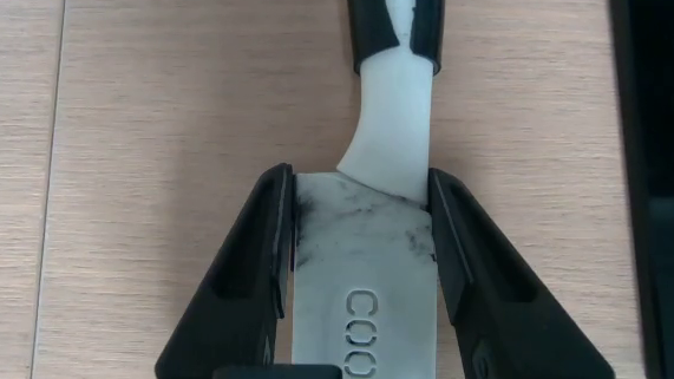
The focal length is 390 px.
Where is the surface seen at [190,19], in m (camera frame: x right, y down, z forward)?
(-0.047, -0.055, 0.124)

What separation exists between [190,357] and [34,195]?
9.5cm

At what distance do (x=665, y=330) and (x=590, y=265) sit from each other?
26 mm

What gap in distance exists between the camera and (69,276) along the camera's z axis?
119mm

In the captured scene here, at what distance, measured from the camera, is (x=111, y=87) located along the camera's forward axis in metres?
0.122

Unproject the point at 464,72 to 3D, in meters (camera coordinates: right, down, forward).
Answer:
(0.040, -0.037, 0.123)

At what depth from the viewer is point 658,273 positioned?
0.376ft

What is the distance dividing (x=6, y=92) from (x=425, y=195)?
0.445 feet

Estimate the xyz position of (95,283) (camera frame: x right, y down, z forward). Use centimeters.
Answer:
(-7.6, 3.0, 11.9)

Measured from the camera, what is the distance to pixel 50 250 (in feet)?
0.392

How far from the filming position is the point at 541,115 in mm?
122

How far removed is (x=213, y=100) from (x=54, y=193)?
0.190 ft

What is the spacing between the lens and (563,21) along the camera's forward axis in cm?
12.4

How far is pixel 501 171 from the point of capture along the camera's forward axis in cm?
12.1

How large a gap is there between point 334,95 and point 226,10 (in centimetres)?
4.5

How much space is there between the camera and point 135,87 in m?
0.123

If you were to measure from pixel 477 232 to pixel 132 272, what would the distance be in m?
0.102

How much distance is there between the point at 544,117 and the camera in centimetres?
12.2
